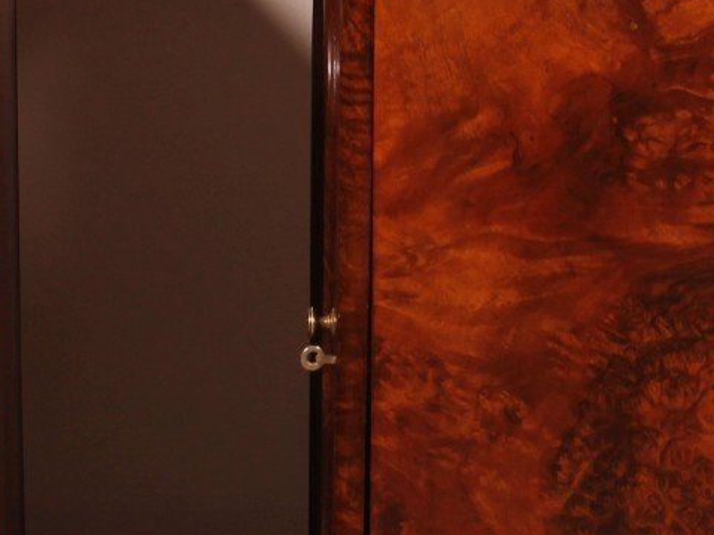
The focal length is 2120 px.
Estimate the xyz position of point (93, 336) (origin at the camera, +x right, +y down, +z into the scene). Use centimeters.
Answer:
(-32, 8, 253)

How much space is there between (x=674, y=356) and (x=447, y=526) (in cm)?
23

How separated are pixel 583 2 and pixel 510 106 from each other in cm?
10

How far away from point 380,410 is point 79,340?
884 mm

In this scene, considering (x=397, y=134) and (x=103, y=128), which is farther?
(x=103, y=128)

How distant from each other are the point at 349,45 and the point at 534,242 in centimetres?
22

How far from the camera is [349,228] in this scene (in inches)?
66.3

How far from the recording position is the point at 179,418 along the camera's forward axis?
8.39 feet

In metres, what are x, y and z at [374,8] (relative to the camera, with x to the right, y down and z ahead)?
(0.01, -0.20, 1.65)

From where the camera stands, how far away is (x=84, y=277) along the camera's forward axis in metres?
2.51

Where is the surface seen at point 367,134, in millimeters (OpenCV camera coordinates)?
(8, -104, 1670)

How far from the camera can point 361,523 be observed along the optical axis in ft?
5.71

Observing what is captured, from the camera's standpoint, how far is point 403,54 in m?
1.66

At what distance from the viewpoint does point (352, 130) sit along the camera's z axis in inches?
65.7

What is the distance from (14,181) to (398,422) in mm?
564

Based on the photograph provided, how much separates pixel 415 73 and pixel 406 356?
227 millimetres

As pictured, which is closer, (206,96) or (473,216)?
(473,216)

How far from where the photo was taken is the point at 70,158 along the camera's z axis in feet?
8.13

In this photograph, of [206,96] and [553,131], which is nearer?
[553,131]

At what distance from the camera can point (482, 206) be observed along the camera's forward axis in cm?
169

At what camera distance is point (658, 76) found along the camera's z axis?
1.68 metres
